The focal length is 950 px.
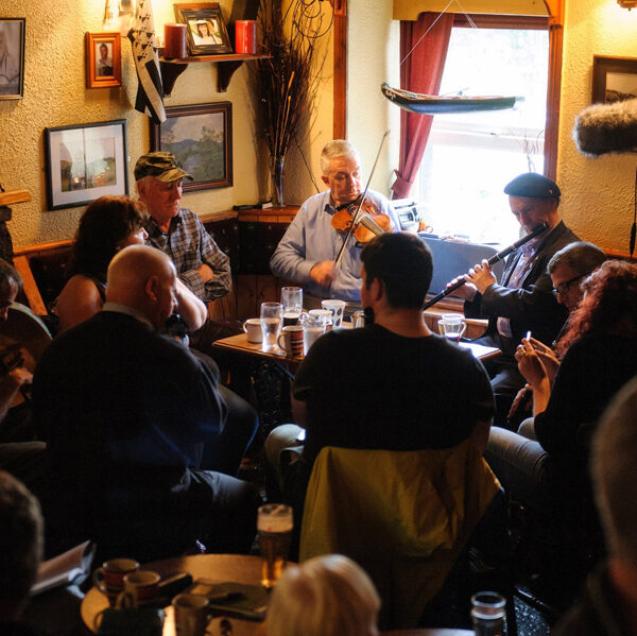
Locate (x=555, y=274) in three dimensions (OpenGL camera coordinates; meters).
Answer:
(0.88, 0.16, -3.52)

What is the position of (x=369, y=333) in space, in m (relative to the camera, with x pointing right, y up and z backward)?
(0.13, -0.04, -2.39)

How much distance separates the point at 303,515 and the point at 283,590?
132cm

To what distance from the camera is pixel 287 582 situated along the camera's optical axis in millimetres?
1155

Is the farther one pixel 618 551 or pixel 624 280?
pixel 624 280

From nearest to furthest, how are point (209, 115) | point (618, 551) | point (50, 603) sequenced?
1. point (618, 551)
2. point (50, 603)
3. point (209, 115)

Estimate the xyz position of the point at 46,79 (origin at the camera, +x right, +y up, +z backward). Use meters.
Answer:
(-1.23, 1.08, -4.29)

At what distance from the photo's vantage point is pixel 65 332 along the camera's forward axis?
2.51m

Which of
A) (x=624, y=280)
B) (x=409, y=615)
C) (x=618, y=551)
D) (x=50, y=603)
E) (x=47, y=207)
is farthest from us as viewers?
(x=47, y=207)

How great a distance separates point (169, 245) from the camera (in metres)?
4.37

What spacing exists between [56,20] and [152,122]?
2.41 ft

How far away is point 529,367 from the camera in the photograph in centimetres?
321

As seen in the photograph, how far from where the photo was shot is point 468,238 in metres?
4.98

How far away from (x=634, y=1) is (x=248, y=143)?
2.27 meters

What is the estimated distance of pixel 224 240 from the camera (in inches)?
210

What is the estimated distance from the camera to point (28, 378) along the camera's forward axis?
2941 millimetres

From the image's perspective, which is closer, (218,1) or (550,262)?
(550,262)

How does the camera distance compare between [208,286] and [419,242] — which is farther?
[208,286]

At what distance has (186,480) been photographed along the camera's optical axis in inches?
104

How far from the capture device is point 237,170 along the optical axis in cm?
546

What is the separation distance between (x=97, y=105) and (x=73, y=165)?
329 mm

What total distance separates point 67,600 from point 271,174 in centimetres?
395

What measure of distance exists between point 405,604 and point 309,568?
4.16 ft
